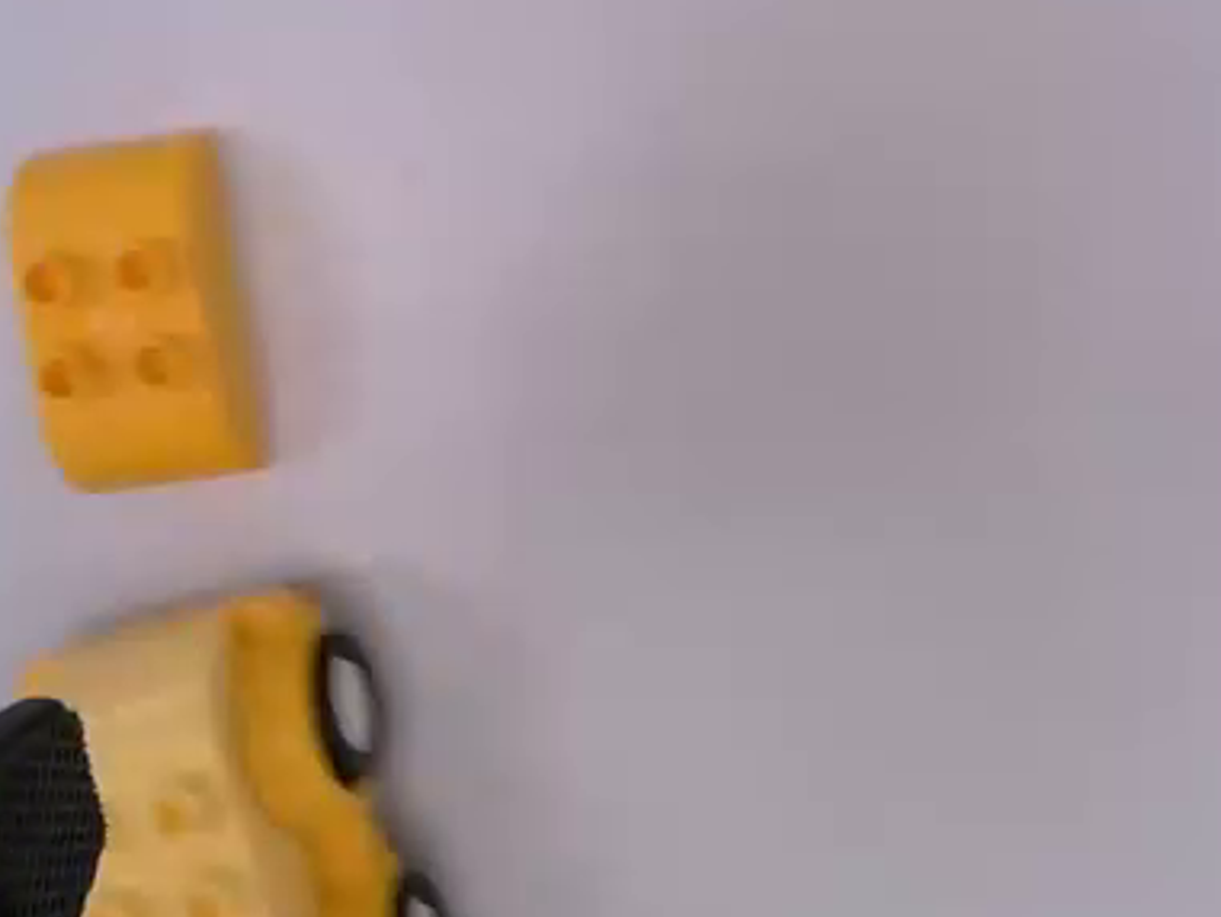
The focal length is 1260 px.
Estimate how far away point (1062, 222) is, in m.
0.23
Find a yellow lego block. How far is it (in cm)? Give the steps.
Pixel: (120, 226)
Edge pixels: (104, 145), (159, 478)
Apparent size = √((159 - 104)² + (478 - 145)²) = 338 px
Actual size ≈ 5.8 cm
Depth = focal length × actual size / apparent size = 1260 × 5.8 / 338 = 21.6 cm
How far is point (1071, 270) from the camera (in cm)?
23.1
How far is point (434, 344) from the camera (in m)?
0.23
